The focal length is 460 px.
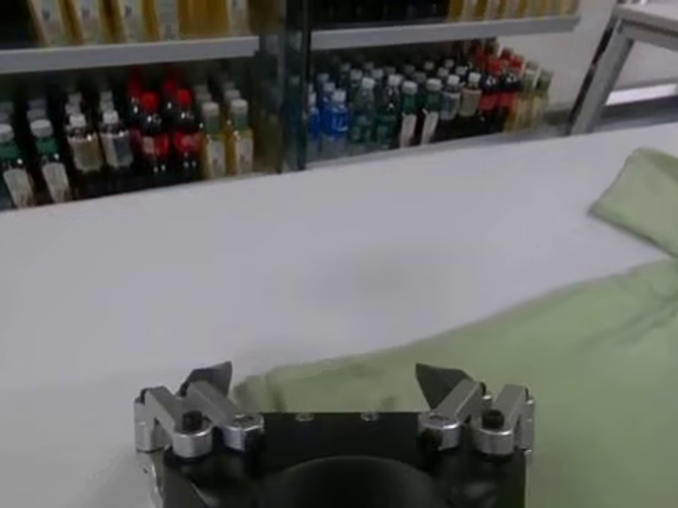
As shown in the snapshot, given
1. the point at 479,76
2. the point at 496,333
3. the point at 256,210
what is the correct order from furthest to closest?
1. the point at 479,76
2. the point at 256,210
3. the point at 496,333

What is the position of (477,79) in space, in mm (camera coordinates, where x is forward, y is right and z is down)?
(1338, 388, -496)

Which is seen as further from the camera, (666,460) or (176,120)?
(176,120)

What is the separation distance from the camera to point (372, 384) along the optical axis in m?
0.238

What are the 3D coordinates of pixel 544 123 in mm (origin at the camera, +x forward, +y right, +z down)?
(1557, 669, -427)

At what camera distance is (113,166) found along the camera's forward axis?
99.7 cm

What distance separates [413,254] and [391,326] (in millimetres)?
73

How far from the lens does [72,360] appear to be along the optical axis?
22.9 cm

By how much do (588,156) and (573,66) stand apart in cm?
199.5

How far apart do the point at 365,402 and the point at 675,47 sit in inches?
52.61

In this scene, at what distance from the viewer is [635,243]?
37.1 centimetres

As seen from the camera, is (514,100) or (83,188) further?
(514,100)

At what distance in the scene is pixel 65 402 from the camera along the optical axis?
0.689 ft

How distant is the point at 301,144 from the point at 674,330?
901 mm

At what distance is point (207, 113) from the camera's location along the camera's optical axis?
3.405 ft

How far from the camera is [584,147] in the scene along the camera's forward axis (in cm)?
50.3

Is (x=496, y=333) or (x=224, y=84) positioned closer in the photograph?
(x=496, y=333)

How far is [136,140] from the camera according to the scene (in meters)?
1.005

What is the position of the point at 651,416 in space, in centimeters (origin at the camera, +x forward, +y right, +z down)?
(24.3, 15.7, 8.2)

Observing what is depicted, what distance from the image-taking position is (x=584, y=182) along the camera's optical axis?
0.440 metres

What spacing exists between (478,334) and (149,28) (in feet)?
3.030

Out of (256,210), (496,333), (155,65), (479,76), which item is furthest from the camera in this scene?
(479,76)

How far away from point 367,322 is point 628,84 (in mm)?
2966
